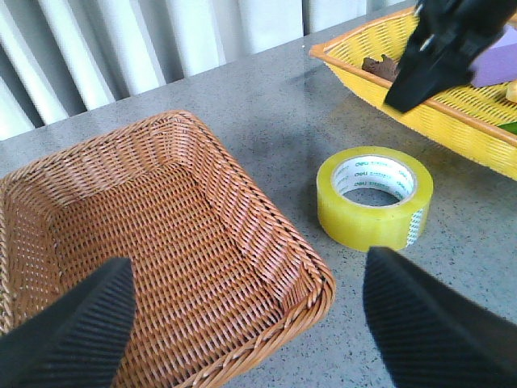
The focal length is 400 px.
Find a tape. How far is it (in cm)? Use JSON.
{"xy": [361, 226], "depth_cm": 37.4}
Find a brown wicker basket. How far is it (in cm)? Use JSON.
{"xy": [230, 283], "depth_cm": 36.8}
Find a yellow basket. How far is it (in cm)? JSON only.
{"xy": [460, 117], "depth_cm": 42.2}
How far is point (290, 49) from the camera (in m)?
0.752
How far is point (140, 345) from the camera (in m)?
0.335
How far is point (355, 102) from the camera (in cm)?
59.3
